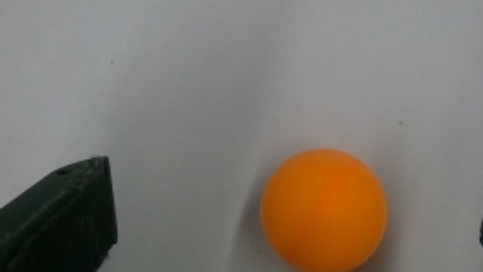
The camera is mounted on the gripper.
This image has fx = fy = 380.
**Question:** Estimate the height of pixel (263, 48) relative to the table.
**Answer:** 0.000 m

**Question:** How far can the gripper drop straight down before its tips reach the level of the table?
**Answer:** 0.036 m

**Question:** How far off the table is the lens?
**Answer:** 0.149 m

